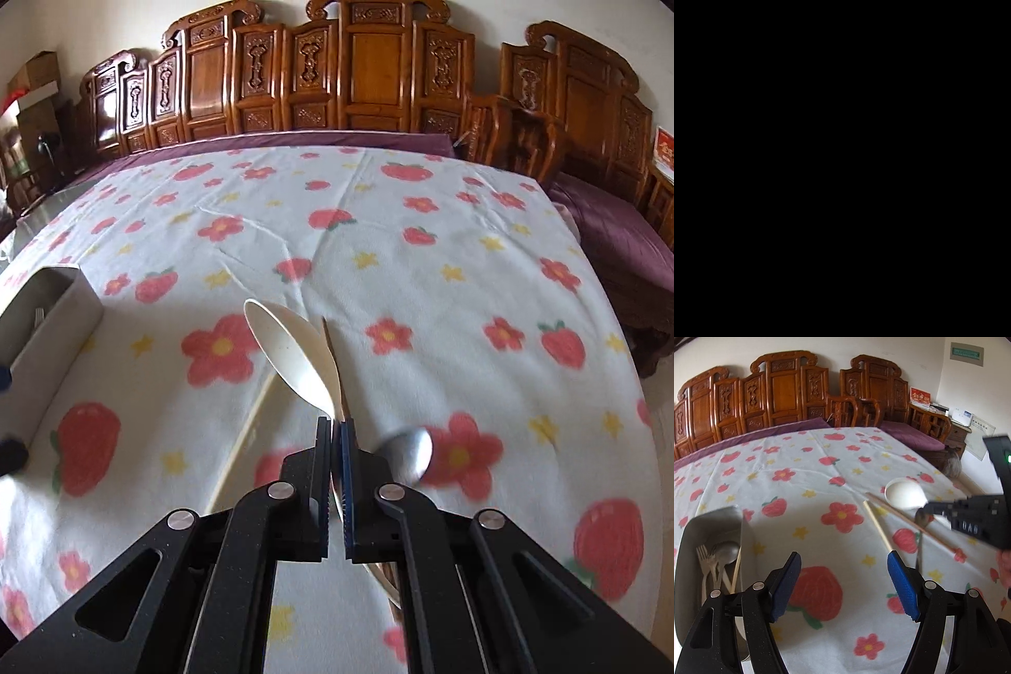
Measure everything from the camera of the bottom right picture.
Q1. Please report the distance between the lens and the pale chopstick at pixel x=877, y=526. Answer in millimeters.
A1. about 258 millimeters

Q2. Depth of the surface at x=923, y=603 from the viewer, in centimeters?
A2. about 6.2 centimeters

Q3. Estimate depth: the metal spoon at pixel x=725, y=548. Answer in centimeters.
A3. about 19.4 centimeters

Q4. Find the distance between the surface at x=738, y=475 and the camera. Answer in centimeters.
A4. about 34.9 centimeters

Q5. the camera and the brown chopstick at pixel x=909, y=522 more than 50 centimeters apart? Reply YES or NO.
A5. NO

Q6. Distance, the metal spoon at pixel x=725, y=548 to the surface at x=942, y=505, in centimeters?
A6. about 32.4 centimeters

